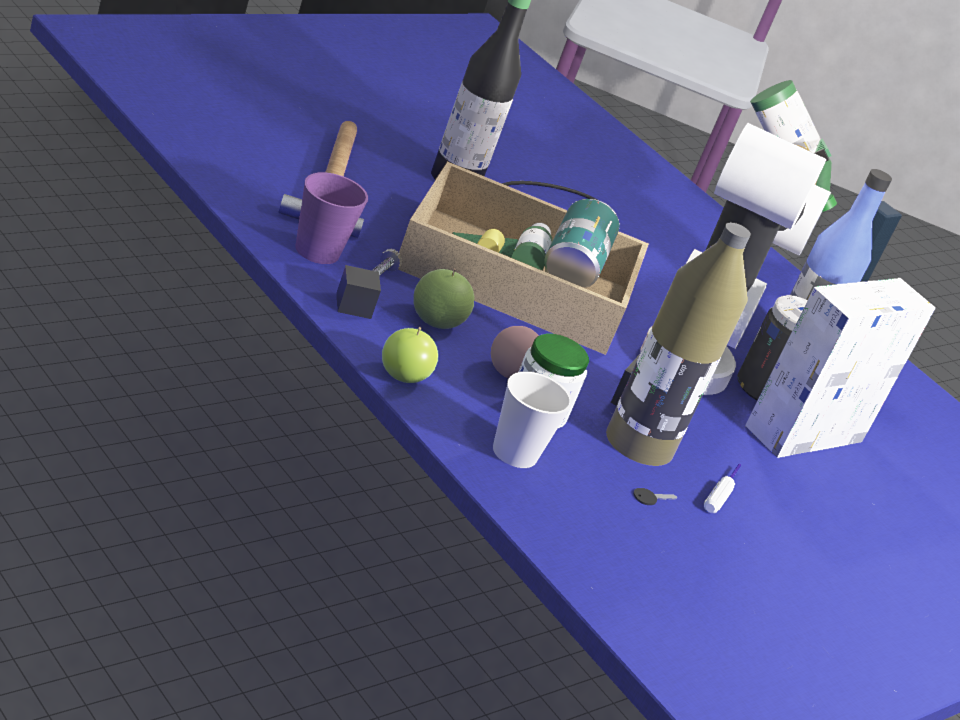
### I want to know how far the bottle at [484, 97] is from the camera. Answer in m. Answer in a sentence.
That's 2.46 m.

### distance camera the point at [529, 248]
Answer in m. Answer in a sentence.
The point at [529, 248] sits about 2.28 m away.

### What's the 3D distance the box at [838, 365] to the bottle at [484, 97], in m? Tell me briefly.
About 0.65 m apart.

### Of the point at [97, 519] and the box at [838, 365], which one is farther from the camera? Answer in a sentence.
The more distant is the point at [97, 519].

